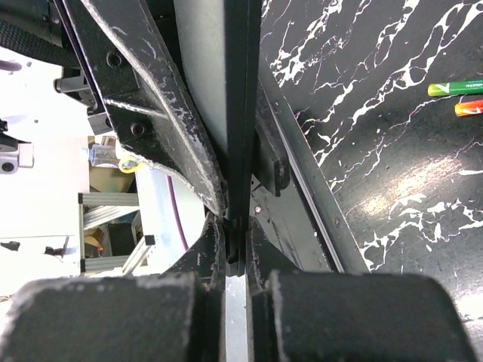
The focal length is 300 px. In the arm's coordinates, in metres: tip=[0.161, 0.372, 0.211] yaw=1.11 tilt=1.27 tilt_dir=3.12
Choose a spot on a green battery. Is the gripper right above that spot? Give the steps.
Green battery: pixel (472, 87)
Going straight down, the gripper lands at: (419, 227)
Gap right in the picture ≈ 0.056 m
Gap up in the picture ≈ 0.107 m
Picture right, in the arm's axes = (cos(yaw), sin(yaw)) = (cos(1.11), sin(1.11)) = (0.445, 0.896)
Picture up, in the arm's axes = (-sin(yaw), cos(yaw)) = (-0.896, 0.445)
Move = gap right · picture right + gap up · picture up = 0.056 · (0.445, 0.896) + 0.107 · (-0.896, 0.445) = (-0.071, 0.098) m
New position = tip + move = (0.161, 0.372) + (-0.071, 0.098) = (0.090, 0.470) m
Length of the move = √((-0.071)² + 0.098²) = 0.121 m
Lined up (within 0.02 m)? 0.121 ≥ 0.02, so no
